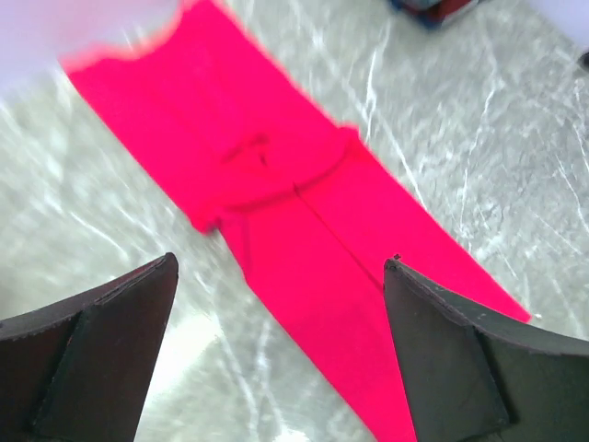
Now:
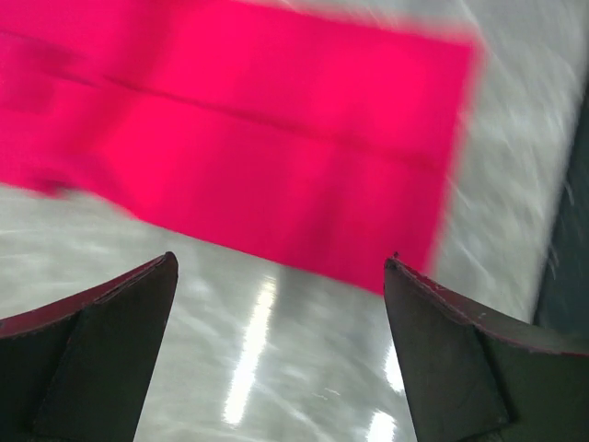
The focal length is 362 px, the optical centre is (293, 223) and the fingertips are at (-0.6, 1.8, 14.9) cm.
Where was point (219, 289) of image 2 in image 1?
[272, 368]
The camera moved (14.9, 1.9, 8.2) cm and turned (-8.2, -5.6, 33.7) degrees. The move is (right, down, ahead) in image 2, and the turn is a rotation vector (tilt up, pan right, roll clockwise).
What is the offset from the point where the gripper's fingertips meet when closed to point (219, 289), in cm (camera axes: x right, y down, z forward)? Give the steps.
In image 1: (272, 368)
Lens distortion: small
With the camera's turn undone = (272, 368) rotated by (8.2, 5.6, -33.7) degrees = (372, 293)
Parallax in x = 372 - 219 = 153 px
Pixels from centre = 372 - 293 = 79 px
Depth = (focal length * move right - pixels from centre * move ahead) / parallax = (362 * 14.9 - 79 * 8.2) / 153 = (5393.8 - 647.8) / 153 = 4746 / 153 = 31.0 cm
Right of the camera = (x - centre x) * depth / focal length = (219 - 293) * 31.0 / 362 = -6.3 cm
Down from the camera = (y - centre y) * depth / focal length = (289 - 223) * 31.0 / 362 = 5.7 cm
From the fingertips = (right, down, depth) - fingertips = (-6.3, 5.7, 31.0) - (-0.6, 1.8, 14.9) = (-5.7, 3.9, 16.1) cm
Would closing now pinch that exact spot? no
